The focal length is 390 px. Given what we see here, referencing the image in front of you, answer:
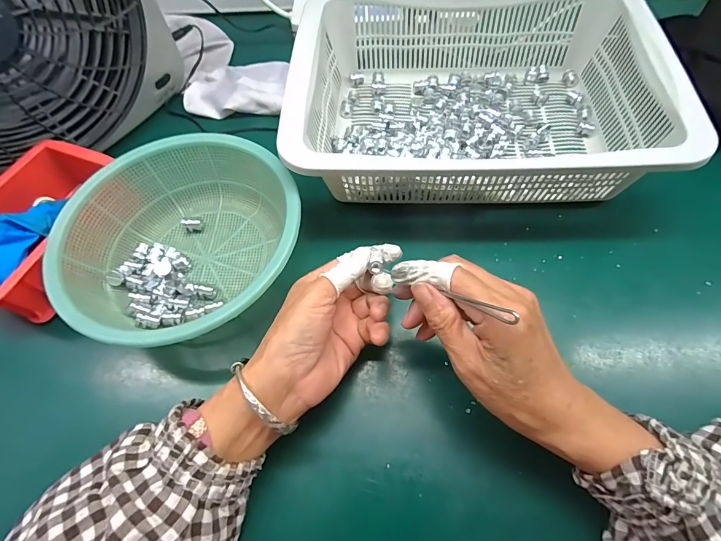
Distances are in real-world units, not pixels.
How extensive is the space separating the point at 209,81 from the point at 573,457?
525 mm

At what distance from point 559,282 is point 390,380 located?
0.168 metres

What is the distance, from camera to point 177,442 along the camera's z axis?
0.739ft

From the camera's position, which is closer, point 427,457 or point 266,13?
point 427,457

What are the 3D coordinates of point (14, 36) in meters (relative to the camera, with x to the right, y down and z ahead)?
(-0.282, -0.192, 0.324)

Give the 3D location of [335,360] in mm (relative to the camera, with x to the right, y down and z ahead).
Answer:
(-16, 61, 267)

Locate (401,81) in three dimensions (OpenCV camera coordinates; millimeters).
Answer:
(49, -221, 444)

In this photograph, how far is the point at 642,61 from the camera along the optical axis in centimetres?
33.2

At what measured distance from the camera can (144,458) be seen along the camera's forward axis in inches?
9.08

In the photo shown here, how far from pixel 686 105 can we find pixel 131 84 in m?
0.527

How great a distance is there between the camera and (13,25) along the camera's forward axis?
319 mm

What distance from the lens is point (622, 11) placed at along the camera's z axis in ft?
1.175

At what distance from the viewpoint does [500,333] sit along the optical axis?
196 millimetres

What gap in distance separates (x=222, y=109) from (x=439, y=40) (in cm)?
26.9

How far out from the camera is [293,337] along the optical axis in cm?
24.0

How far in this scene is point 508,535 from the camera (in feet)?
0.811

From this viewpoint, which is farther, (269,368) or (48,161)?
(48,161)

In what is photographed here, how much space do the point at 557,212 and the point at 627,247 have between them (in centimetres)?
6.6

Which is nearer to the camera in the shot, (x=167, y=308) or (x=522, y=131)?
(x=167, y=308)

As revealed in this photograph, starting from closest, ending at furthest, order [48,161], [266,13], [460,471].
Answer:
[460,471]
[48,161]
[266,13]

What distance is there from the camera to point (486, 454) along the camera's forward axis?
10.54 inches

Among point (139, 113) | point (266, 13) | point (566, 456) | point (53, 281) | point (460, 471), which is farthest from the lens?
point (266, 13)

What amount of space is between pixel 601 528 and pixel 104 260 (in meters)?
0.420
